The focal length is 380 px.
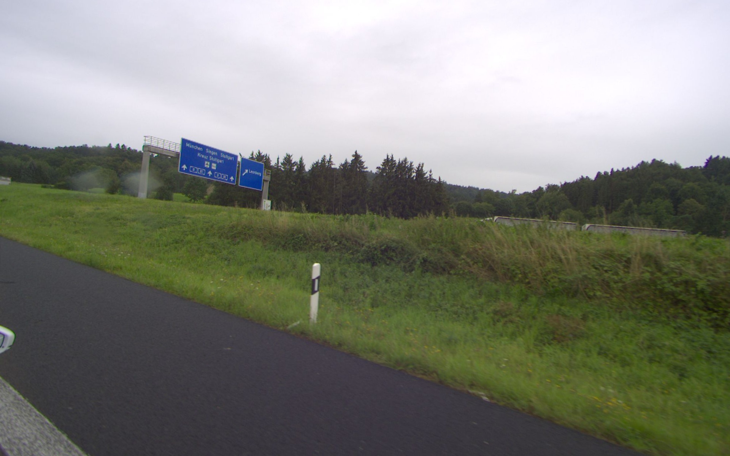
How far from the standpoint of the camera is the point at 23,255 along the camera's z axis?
880 cm

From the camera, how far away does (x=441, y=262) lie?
9431mm

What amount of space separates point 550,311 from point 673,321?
6.67 feet

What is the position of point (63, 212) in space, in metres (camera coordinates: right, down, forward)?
(-16.84, -1.40, 20.83)

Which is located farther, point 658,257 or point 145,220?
point 145,220

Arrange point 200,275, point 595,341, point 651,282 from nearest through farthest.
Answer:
point 595,341 < point 651,282 < point 200,275

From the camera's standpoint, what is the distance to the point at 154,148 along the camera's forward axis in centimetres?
4227

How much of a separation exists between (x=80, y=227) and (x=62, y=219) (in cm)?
338

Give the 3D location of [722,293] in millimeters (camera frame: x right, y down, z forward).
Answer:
(6451, 972, 6803)

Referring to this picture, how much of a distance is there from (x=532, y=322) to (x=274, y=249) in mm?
7838

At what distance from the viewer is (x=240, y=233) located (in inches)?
530

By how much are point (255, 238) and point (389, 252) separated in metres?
5.09

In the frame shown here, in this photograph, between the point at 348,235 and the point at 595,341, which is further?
the point at 348,235

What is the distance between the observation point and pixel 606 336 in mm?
6521

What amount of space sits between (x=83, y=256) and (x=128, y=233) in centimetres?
630

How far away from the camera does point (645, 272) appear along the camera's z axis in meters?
7.76

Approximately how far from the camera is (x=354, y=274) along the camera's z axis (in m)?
9.79

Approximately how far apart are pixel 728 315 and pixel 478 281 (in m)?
4.40

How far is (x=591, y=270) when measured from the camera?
802 centimetres

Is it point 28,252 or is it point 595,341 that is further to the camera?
point 28,252

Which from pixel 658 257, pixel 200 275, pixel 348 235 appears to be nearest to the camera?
pixel 658 257

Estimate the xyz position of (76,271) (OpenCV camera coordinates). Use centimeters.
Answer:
(-613, 67, 793)

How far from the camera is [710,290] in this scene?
22.2ft
